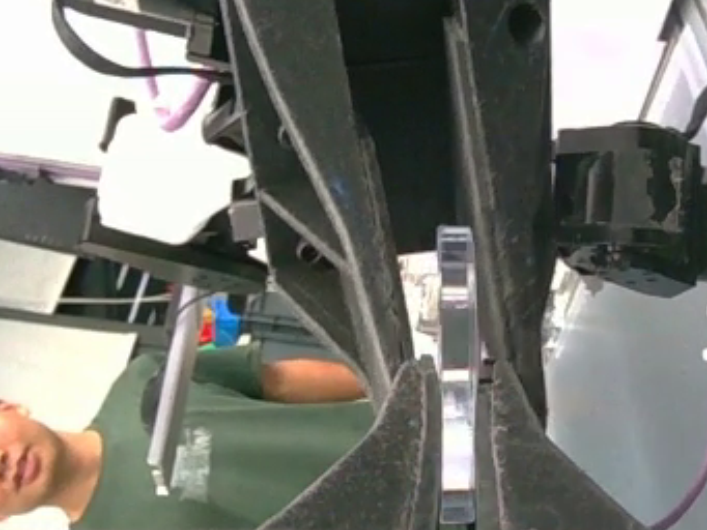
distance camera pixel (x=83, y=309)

About 329.5 cm from the camera.

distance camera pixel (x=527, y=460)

About 9.5 cm from the camera.

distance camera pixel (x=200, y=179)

About 46.3 cm from the camera.

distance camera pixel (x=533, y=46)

About 17.7 cm from the camera.

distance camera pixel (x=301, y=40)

About 17.7 cm from the camera.

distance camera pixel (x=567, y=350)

About 94.6 cm from the camera.

